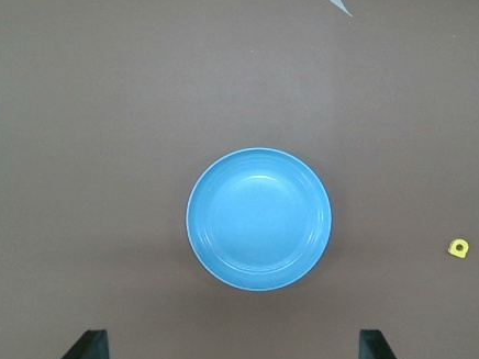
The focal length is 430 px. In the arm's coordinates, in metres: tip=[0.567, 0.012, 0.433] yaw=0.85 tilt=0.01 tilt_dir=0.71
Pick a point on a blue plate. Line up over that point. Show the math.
Blue plate: at (259, 211)
Where the gripper would land: (251, 195)
Offset right in the image ≈ 0.011 m
Offset up in the image ≈ -0.023 m
Image right, in the arm's axes = (cos(yaw), sin(yaw)) = (cos(0.85), sin(0.85)) = (0.660, 0.751)
Image up, in the arm's axes = (-sin(yaw), cos(yaw)) = (-0.751, 0.660)
Move = offset right × image right + offset up × image up = 0.011 × (0.660, 0.751) + (-0.023) × (-0.751, 0.660) = (0.025, -0.007) m
Target = tip + move = (0.567, 0.012) + (0.025, -0.007) = (0.592, 0.005) m
Distance to move = √(0.025² + (-0.007)²) = 0.026 m
Lined up to begin with (within 0.02 m)? 0.026 ≥ 0.02, so no
